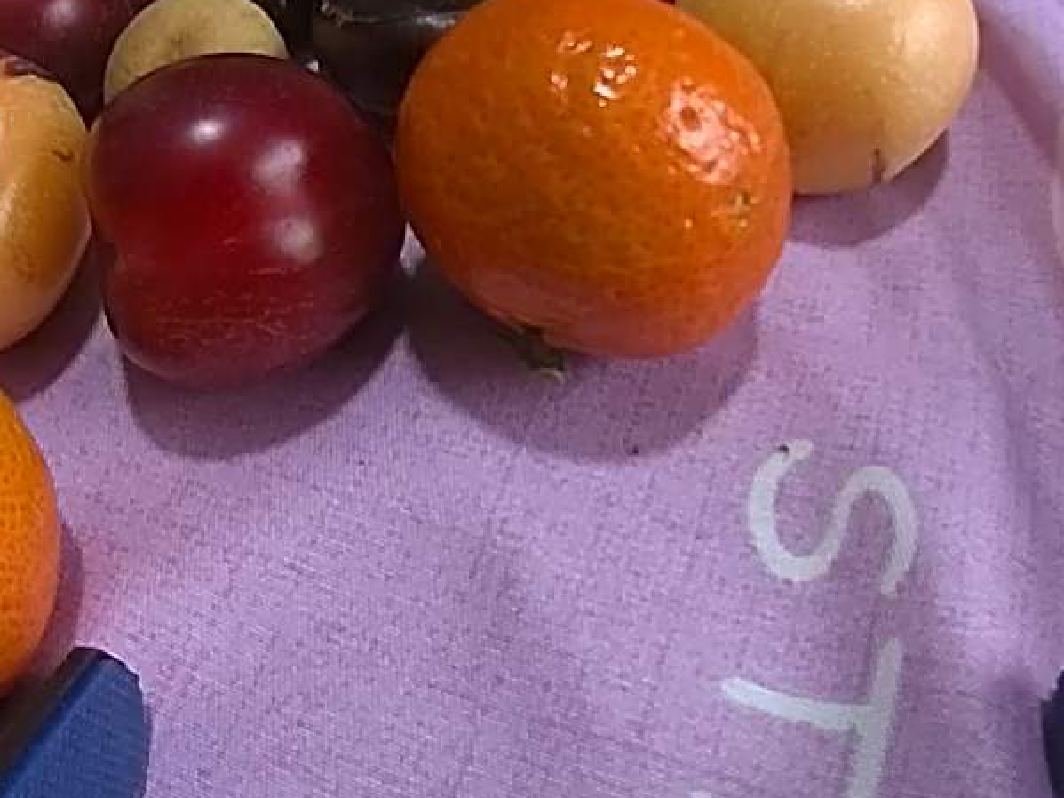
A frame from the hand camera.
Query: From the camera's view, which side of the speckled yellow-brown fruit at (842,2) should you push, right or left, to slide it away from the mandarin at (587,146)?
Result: Left.
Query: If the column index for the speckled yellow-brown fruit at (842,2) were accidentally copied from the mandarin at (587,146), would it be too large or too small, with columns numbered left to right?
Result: Too small.
